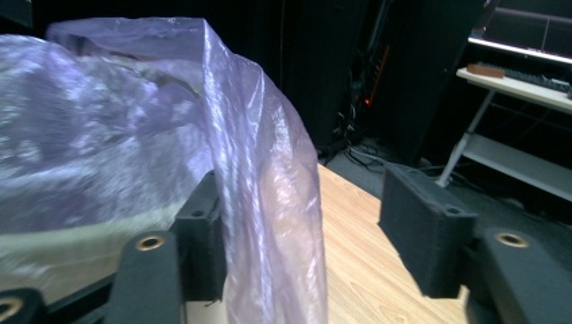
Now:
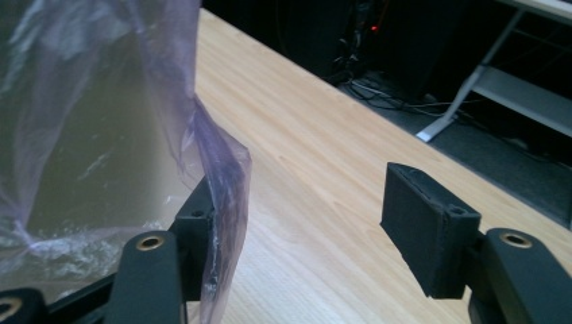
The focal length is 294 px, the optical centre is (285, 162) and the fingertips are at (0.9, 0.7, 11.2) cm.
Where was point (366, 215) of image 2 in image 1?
[377, 292]
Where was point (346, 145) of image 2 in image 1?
[355, 229]
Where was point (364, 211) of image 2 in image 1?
[375, 289]
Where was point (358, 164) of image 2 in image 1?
[366, 246]
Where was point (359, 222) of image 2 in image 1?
[372, 299]
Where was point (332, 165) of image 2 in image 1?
[346, 248]
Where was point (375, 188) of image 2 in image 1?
[383, 268]
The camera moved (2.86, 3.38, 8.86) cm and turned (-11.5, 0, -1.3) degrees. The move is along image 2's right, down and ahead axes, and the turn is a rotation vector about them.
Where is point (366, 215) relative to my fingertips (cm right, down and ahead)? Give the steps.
Match in image 1: (377, 292)
Lens distortion: small, but the parallax is too slight for a reliable depth
Depth ≈ 27.4 cm
Right of the camera = (x - centre x) · depth / focal length = (366 - 285) · 27.4 / 294 = 7.5 cm
Down from the camera = (y - centre y) · depth / focal length = (215 - 162) · 27.4 / 294 = 4.9 cm
Offset = (right, down, depth) - fingertips = (7.5, 4.9, 27.4) - (0.9, 0.7, 11.2) = (6.6, 4.2, 16.2) cm
Is that point where the fingertips would close? no
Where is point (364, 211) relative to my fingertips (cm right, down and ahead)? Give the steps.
Match in image 1: (375, 289)
Lens distortion: small
With the camera's turn undone = (375, 289) rotated by (11.5, 0, 1.3) degrees = (367, 226)
Shift in y = 226 - 211 = 15 px
Pixels from centre = 226 - 162 = 64 px
Depth = (focal length · move down - pixels from centre · move ahead) / shift = (294 · 3.38 - 64 · 8.86) / 15 = (993.72 - 567.04) / 15 = 426.68 / 15 = 28.4 cm
Right of the camera = (x - centre x) · depth / focal length = (364 - 285) · 28.4 / 294 = 7.6 cm
Down from the camera = (y - centre y) · depth / focal length = (211 - 162) · 28.4 / 294 = 4.7 cm
Offset = (right, down, depth) - fingertips = (7.6, 4.7, 28.4) - (0.9, 0.7, 11.2) = (6.7, 4.0, 17.2) cm
Is that point where the fingertips would close? no
